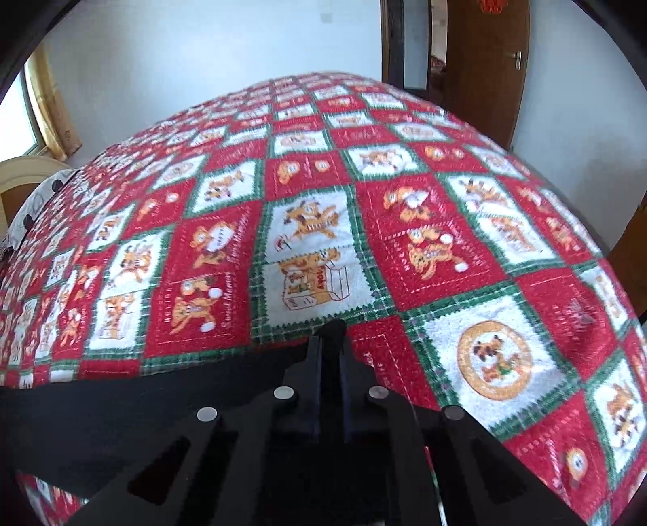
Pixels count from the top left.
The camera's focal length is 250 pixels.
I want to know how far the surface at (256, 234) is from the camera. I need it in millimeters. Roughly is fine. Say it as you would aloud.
two hundred eighteen millimetres
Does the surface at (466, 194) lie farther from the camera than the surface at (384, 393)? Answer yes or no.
yes
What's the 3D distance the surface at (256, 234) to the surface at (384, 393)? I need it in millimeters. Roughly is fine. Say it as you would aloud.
one hundred eighty-three millimetres
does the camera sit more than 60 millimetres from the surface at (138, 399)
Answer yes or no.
yes
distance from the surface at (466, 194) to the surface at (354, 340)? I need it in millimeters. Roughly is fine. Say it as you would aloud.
two hundred two millimetres
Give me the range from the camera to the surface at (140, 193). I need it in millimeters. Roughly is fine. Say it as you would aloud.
three hundred six millimetres
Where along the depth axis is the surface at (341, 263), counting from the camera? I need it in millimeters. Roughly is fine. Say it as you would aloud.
one hundred ninety millimetres
